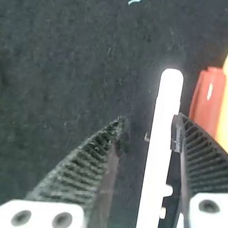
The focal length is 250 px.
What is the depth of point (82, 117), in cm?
13.6
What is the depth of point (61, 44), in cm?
12.7
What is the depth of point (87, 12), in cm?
12.4
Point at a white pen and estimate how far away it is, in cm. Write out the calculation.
Position in the image: (161, 123)
Endpoints: (149, 147), (171, 150)
Size in the image = √((171 − 149)² + (150 − 147)²) = 22 px
Actual size ≈ 1.2 cm
Depth = focal length × actual size ÷ size in the image = 250 × 1.2 ÷ 22 = 13.6 cm
